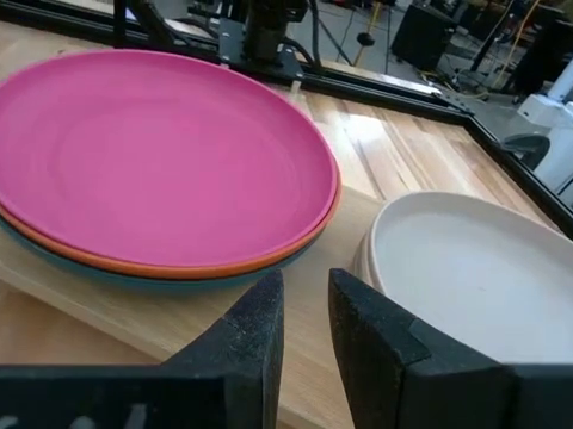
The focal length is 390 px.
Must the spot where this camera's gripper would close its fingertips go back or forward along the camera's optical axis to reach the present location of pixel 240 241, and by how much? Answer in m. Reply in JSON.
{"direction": "forward", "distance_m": 0.091}

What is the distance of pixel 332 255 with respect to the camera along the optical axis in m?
0.25

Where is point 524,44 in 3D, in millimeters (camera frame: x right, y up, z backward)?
(2254, 1613, -3717)

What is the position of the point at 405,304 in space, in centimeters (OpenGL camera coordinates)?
(6.4, -4.9, -21.1)

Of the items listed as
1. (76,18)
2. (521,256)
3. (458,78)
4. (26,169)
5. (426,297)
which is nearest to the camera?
(26,169)

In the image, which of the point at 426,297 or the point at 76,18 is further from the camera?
the point at 76,18

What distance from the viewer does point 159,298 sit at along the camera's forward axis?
19.0cm

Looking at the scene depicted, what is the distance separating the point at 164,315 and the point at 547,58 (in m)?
4.59

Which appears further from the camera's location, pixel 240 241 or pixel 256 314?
pixel 240 241

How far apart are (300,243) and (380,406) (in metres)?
0.11

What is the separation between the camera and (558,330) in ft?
0.75

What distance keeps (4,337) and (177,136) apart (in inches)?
5.76

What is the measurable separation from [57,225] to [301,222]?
0.385ft

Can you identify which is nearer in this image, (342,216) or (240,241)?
(240,241)

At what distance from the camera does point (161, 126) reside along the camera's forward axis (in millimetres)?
250

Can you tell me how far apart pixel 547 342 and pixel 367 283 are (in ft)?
0.39

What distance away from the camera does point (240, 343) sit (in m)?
0.06

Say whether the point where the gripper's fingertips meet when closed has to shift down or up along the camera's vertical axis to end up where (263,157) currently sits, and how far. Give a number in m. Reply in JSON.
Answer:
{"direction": "up", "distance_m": 0.056}

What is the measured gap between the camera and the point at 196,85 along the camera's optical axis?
279 mm

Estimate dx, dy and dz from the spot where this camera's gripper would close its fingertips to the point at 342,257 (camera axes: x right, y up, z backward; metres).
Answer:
(0.029, -0.010, -0.144)

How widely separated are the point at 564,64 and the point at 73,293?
15.275 feet

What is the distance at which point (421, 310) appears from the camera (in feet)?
0.70

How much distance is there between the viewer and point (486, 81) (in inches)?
157.71

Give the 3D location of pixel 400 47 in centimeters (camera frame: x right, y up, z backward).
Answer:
(117.3, 173.1, -402.7)

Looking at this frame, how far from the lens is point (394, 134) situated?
0.55 meters

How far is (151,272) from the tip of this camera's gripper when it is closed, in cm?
7.6

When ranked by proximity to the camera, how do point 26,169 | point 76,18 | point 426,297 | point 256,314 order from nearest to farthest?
point 256,314 → point 26,169 → point 426,297 → point 76,18
